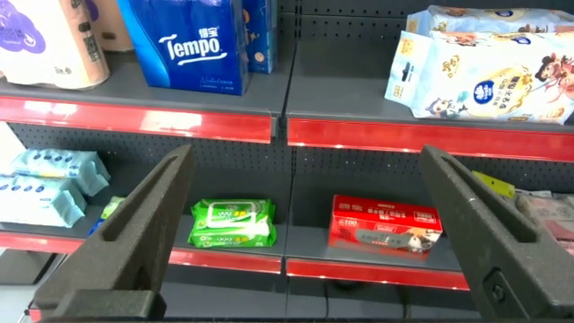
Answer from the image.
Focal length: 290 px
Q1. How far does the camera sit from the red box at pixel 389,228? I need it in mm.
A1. approx. 636 mm

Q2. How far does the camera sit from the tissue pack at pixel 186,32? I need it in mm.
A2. approx. 395 mm

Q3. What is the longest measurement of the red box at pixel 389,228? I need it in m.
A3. approx. 0.232 m

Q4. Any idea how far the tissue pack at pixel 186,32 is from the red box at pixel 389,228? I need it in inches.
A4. approx. 21.1 in

